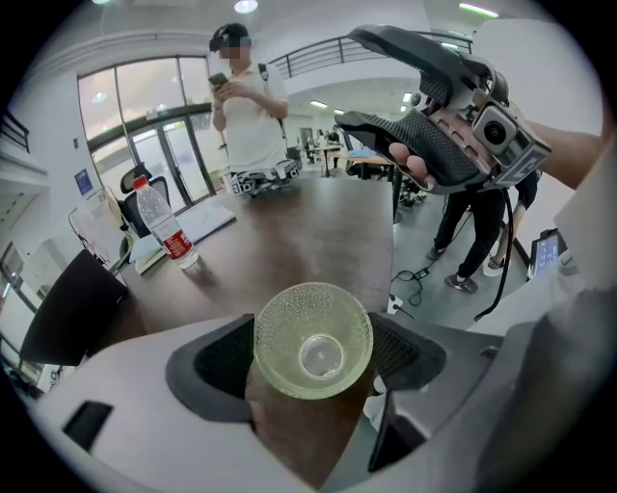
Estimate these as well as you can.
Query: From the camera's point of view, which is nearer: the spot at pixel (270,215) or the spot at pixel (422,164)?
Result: The spot at pixel (422,164).
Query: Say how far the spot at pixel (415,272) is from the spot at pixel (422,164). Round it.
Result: 1.29 metres.
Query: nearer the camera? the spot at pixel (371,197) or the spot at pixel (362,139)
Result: The spot at pixel (362,139).
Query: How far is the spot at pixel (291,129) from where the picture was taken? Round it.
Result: 4.67 metres.
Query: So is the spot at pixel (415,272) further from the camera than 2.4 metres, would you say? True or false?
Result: False.
